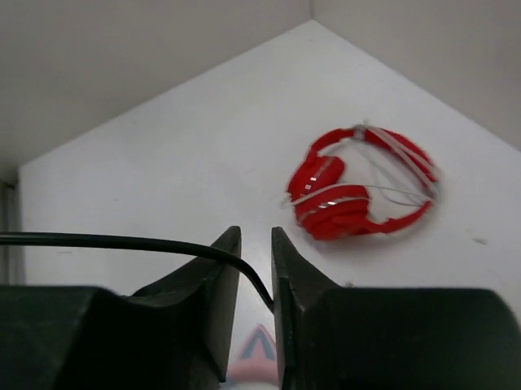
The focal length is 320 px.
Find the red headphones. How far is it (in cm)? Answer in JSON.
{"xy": [331, 210], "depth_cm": 35.7}
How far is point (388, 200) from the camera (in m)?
0.429
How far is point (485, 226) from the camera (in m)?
0.385
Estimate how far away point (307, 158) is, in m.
0.409
